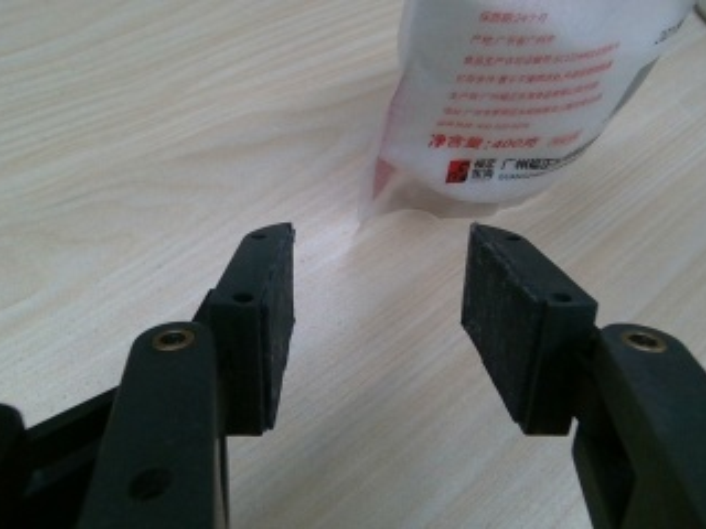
which nearer pixel (157, 329) or pixel (274, 122) - Pixel (157, 329)
lens-to-pixel (257, 42) distance - 23.0 cm
depth to pixel (398, 353) - 15.1 cm
camera-nearest of pixel (574, 373) and pixel (656, 29) - Pixel (574, 373)
pixel (314, 42) depth - 23.6 cm
true distance pixel (274, 122) to pixel (574, 373) - 16.0 cm
